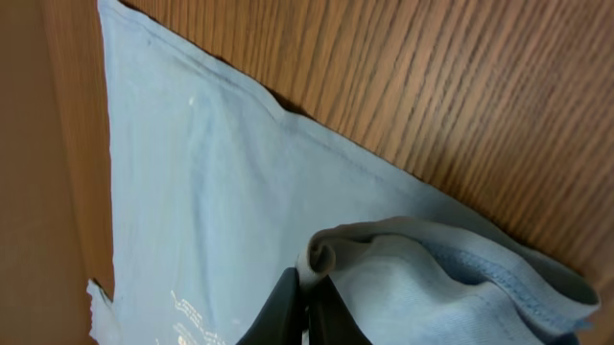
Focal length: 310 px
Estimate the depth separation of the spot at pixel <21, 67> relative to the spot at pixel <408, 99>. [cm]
23.3 cm
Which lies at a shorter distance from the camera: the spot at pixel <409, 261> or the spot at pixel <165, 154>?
The spot at pixel <409, 261>
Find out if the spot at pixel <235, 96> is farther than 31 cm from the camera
No
